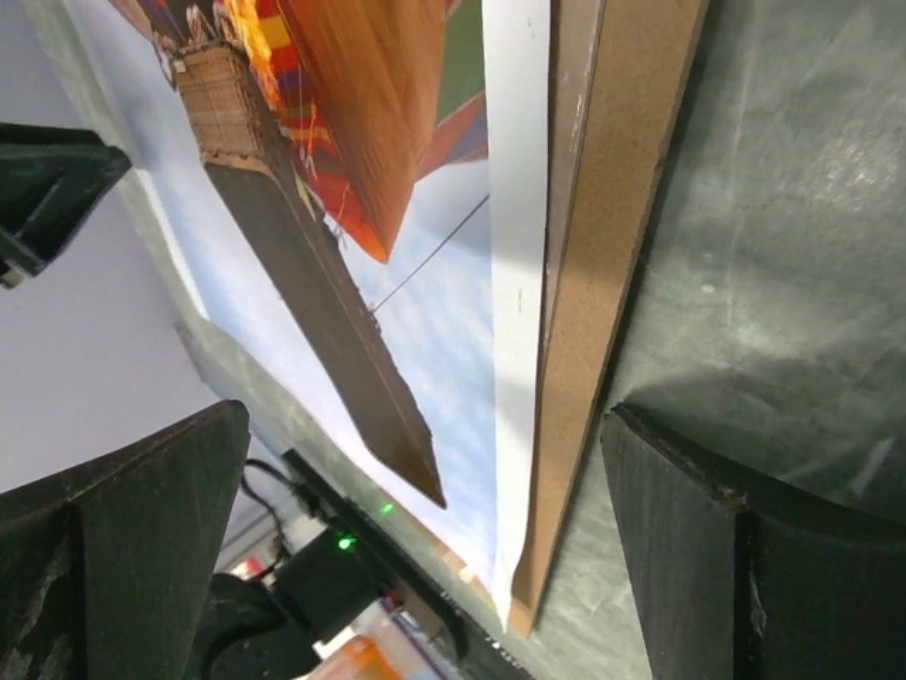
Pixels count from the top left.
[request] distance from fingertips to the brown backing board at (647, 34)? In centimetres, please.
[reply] 9.3 cm
